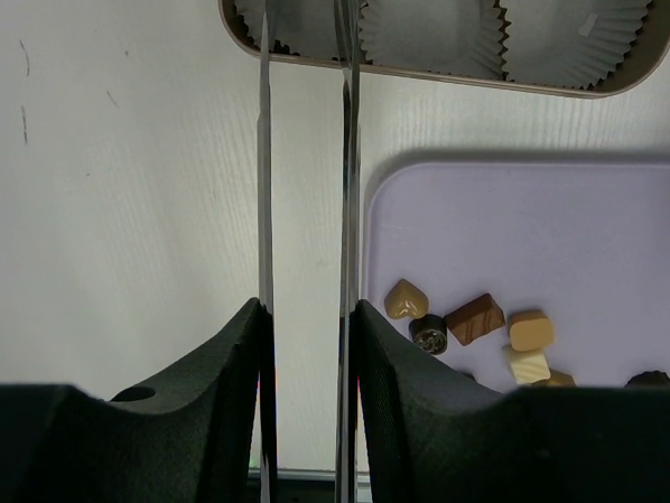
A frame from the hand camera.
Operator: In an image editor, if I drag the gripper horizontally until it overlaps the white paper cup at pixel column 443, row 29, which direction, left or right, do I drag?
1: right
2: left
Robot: 1
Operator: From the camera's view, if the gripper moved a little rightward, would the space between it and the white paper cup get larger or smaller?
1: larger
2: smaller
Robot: 2
